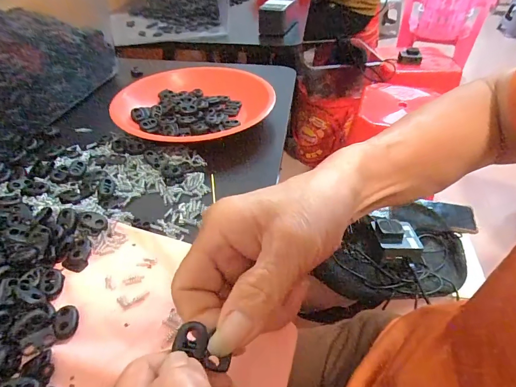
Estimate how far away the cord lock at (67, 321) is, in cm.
21.5
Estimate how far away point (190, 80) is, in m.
0.406
